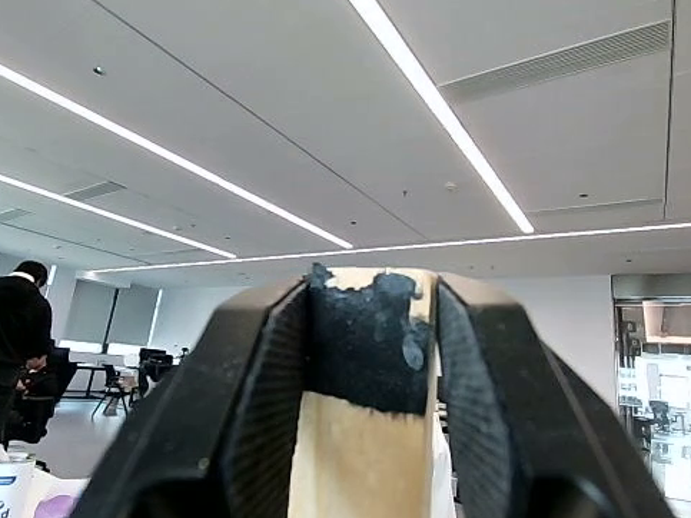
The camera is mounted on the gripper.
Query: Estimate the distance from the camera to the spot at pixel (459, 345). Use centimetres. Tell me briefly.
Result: Approximately 7.5 cm.
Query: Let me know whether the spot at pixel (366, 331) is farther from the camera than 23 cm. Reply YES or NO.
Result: NO
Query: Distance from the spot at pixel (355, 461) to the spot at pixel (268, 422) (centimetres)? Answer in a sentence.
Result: I'd say 3.4 cm.
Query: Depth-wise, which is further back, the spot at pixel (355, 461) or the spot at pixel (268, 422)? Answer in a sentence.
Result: I think the spot at pixel (355, 461).
